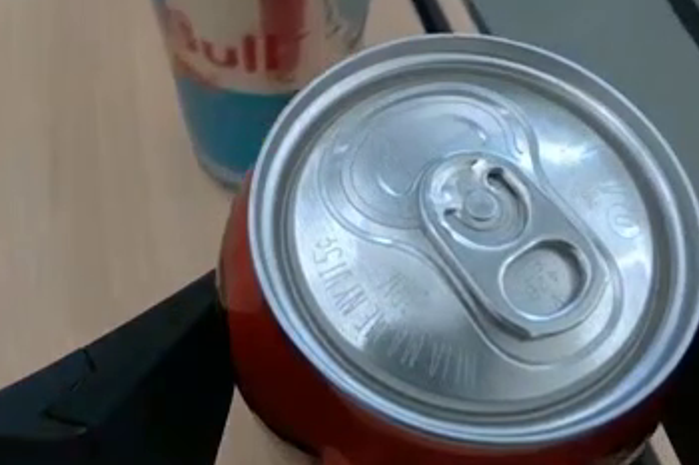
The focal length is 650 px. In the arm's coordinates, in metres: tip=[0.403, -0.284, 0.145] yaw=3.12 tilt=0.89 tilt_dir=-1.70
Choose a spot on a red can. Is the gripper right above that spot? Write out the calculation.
Red can: pixel (472, 278)
Spot straight below the gripper: (446, 291)
Gap right in the image ≈ -0.006 m, ignoring height (the point only appears right of the landing spot because of the viewpoint)
Gap up in the image ≈ -0.012 m
Image right, in the arm's axes = (cos(yaw), sin(yaw)) = (cos(3.12), sin(3.12)) = (-1.000, 0.022)
Image up, in the arm's axes = (-sin(yaw), cos(yaw)) = (-0.022, -1.000)
Move = gap right × image right + gap up × image up = -0.006 × (-1.000, 0.022) + (-0.012) × (-0.022, -1.000) = (0.006, 0.012) m
Target = tip + move = (0.403, -0.284) + (0.006, 0.012) = (0.409, -0.272) m
Length of the move = √(0.006² + 0.012²) = 0.013 m
Lined up (within 0.02 m)? 0.013 < 0.02, so yes
